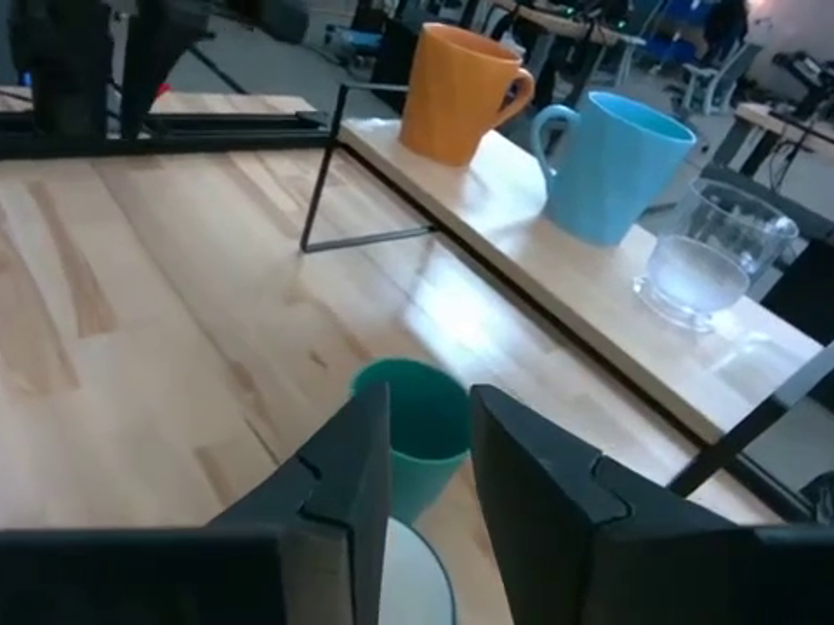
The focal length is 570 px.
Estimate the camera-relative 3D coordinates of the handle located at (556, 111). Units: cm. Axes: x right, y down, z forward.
(12.9, -15.3, 43.8)

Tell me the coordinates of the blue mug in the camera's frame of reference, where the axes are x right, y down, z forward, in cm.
(17.3, -11.9, 41.3)

